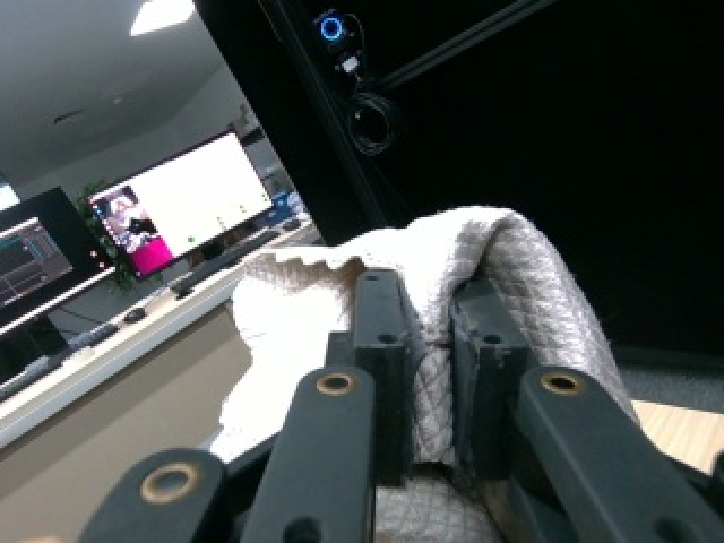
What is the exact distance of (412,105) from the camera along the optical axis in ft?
4.283

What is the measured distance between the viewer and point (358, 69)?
1334mm

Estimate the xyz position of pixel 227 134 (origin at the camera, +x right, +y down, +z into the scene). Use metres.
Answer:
(-0.533, -0.544, 1.969)

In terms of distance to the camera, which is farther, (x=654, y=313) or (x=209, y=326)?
(x=209, y=326)

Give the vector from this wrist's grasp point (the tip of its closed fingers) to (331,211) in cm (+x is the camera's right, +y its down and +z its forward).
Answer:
(-10.6, -19.1, 139.9)

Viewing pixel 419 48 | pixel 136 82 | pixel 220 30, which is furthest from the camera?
pixel 136 82

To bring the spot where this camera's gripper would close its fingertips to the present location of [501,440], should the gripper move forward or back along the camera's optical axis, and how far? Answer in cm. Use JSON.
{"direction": "back", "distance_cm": 3.4}

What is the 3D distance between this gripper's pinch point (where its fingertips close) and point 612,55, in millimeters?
1068

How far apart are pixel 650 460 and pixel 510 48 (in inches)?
46.45

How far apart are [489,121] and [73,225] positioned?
4.830 ft

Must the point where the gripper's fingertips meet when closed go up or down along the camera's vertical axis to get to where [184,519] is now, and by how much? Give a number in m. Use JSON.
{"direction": "down", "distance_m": 0.018}

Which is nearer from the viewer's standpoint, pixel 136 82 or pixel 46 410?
pixel 46 410

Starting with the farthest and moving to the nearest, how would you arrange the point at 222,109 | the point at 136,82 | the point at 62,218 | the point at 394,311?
the point at 222,109 → the point at 136,82 → the point at 62,218 → the point at 394,311

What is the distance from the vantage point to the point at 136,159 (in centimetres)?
565.2

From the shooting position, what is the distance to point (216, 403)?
1611 millimetres

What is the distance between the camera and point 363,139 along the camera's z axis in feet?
4.669

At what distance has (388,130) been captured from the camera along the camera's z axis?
1.348 meters

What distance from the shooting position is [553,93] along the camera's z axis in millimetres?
1069

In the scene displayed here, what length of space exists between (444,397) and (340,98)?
4.655 feet

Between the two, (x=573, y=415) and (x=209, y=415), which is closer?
(x=573, y=415)

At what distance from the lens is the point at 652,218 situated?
1.084 metres

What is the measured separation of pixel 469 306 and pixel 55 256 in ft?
6.472

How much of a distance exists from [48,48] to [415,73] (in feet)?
12.912

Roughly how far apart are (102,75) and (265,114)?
4.043 meters

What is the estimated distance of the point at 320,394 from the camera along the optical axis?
0.223 ft

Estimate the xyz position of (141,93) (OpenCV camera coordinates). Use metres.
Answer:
(-2.276, -1.836, 5.136)

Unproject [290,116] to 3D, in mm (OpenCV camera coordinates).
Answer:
(-205, -449, 1430)
